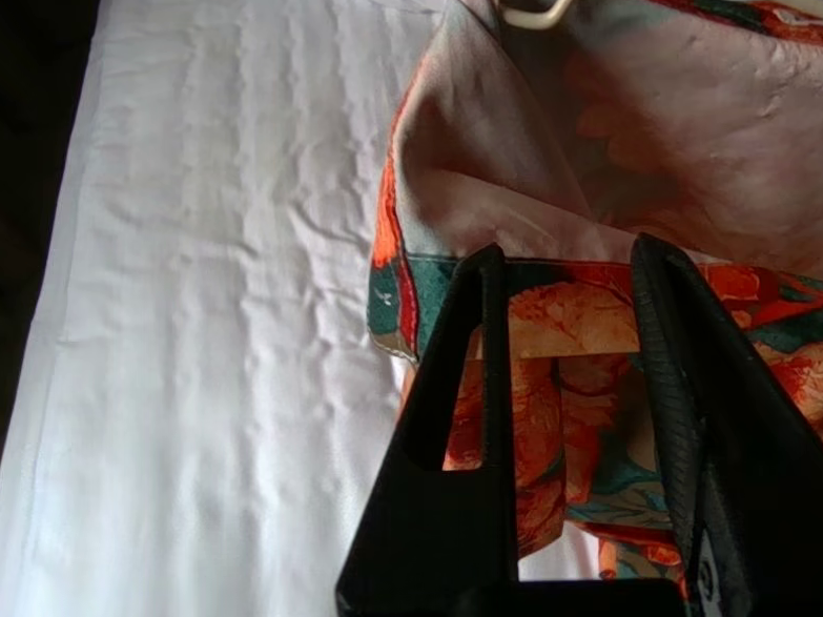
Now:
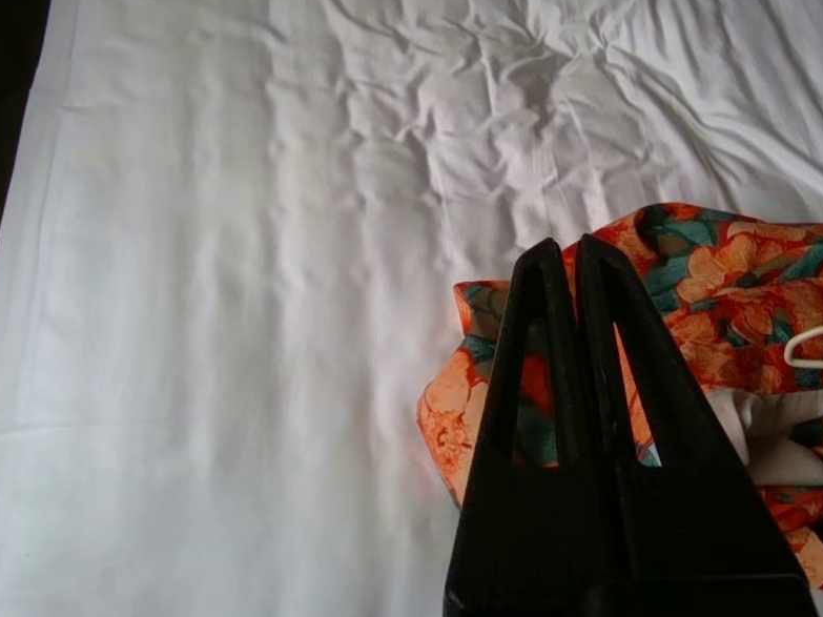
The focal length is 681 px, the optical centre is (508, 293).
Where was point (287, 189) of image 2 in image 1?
[261, 404]
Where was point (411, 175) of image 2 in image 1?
[376, 378]
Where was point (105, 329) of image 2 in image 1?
[94, 565]
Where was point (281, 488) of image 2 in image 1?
out of view
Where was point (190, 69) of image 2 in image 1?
[172, 294]
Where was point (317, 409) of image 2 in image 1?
out of view
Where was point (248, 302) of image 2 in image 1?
[226, 524]
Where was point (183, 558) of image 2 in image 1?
out of view
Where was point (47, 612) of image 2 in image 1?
out of view
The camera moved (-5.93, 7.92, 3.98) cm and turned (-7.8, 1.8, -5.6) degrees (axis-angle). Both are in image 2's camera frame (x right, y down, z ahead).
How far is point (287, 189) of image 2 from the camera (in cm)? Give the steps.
Same point in image 1: (261, 404)
Lens distortion: small
Without the rotation = (261, 404) rotated by (7.8, -1.8, 5.6) degrees = (234, 286)
Disparity in y = 286 − 189 = 97 px
Pixels from centre = 286 − 293 = -7 px
Depth = (focal length × move down − pixels from centre × move ahead) ÷ disparity = (681 × 7.92 − (-7) × 3.98) ÷ 97 = (5393.52 − (-27.86)) ÷ 97 = 5421.38 ÷ 97 = 55.9 cm
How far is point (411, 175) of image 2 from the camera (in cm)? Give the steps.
Same point in image 1: (376, 378)
Lens distortion: small
Without the rotation = (376, 378) rotated by (7.8, -1.8, 5.6) degrees = (351, 271)
Disparity in y = 271 − 175 = 96 px
Pixels from centre = 271 − 293 = -22 px
Depth = (focal length × move down − pixels from centre × move ahead) ÷ disparity = (681 × 7.92 − (-22) × 3.98) ÷ 96 = (5393.52 − (-87.56)) ÷ 96 = 5481.08 ÷ 96 = 57.1 cm
